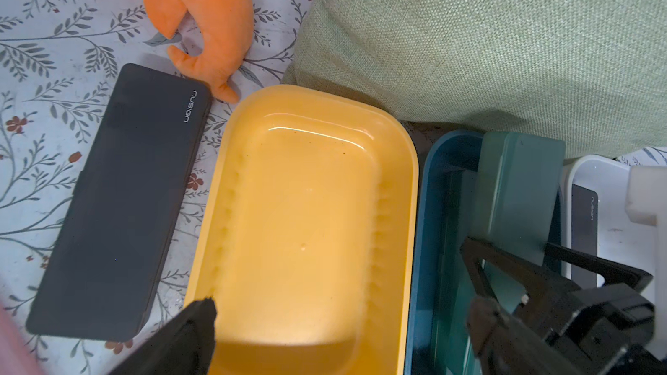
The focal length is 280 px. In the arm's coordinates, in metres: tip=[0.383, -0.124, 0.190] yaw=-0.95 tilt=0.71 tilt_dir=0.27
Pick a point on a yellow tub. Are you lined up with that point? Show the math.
Yellow tub: pixel (304, 257)
Where the gripper would land, going straight down: (296, 251)
Offset right in the picture ≈ 0.007 m
Offset up in the picture ≈ -0.005 m
Picture right, in the arm's axes = (cos(yaw), sin(yaw)) = (cos(-0.95), sin(-0.95)) = (0.582, -0.813)
Picture up, in the arm's axes = (-sin(yaw), cos(yaw)) = (0.813, 0.582)
Move = offset right × picture right + offset up × picture up = 0.007 × (0.582, -0.813) + (-0.005) × (0.813, 0.582) = (0.000, -0.009) m
Target = tip + move = (0.383, -0.124) + (0.000, -0.009) = (0.383, -0.133) m
Length of the move = √(0.000² + (-0.009)²) = 0.009 m
Lined up (within 0.02 m)? 0.009 < 0.02, so yes
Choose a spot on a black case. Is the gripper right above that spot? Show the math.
Black case: pixel (99, 281)
Where the gripper would land, going straight down: (296, 251)
Offset right in the picture ≈ -0.147 m
Offset up in the picture ≈ -0.014 m
Picture right, in the arm's axes = (cos(yaw), sin(yaw)) = (cos(-0.95), sin(-0.95)) = (0.582, -0.813)
Picture up, in the arm's axes = (-sin(yaw), cos(yaw)) = (0.813, 0.582)
Move = offset right × picture right + offset up × picture up = -0.147 × (0.582, -0.813) + (-0.014) × (0.813, 0.582) = (-0.097, 0.111) m
Target = tip + move = (0.383, -0.124) + (-0.097, 0.111) = (0.286, -0.013) m
Length of the move = √((-0.097)² + 0.111²) = 0.147 m
Lined up (within 0.02 m)? 0.147 ≥ 0.02, so no
